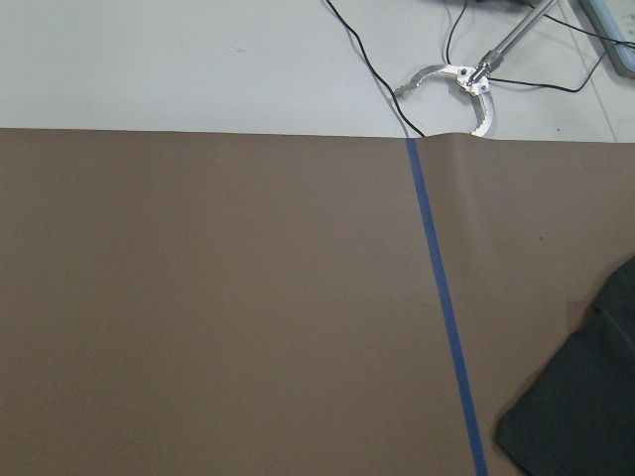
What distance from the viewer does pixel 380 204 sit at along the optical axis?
43.3 centimetres

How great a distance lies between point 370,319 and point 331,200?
113mm

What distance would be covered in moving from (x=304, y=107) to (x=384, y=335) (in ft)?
1.067

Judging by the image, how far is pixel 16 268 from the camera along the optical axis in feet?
1.113

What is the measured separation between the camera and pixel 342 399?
0.359 m

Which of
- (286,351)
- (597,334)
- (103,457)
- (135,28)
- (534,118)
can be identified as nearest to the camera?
(103,457)

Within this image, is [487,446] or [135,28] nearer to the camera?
[487,446]

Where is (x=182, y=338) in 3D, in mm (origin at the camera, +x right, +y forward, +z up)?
(-102, 348, -74)

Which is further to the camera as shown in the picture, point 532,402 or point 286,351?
point 532,402

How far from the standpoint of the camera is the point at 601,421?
40.1cm

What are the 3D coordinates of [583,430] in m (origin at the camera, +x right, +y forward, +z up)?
(0.228, 0.393, -0.163)

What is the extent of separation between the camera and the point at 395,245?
16.56 inches

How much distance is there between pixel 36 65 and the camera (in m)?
0.519

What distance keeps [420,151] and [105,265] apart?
12.14 inches

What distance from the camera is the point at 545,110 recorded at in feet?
2.253

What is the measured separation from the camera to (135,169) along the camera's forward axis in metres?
0.389

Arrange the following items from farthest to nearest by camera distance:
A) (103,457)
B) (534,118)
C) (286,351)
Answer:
(534,118)
(286,351)
(103,457)

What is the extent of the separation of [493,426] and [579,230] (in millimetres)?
230

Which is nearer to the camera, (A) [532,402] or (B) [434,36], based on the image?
(A) [532,402]

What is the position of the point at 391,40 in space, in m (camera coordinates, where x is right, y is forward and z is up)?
(0.106, 0.666, 0.290)

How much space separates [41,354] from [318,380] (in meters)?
0.200

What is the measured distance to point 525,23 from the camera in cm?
69.5

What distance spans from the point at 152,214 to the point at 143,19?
33.7 centimetres
